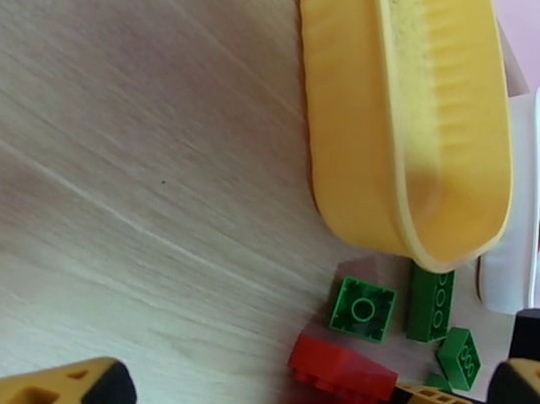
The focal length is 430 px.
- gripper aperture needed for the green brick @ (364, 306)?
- Roughly 3.2 centimeters
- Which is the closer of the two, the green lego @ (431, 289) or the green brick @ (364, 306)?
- The green brick
